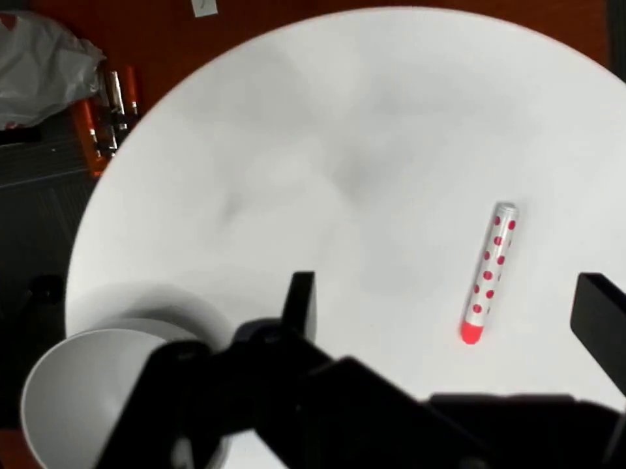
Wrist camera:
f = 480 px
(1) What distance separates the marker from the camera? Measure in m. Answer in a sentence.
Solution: The marker sits about 0.391 m away.
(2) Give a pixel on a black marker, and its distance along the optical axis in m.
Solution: I can't spot any black marker.
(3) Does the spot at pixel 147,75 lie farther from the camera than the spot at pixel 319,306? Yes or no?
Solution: yes
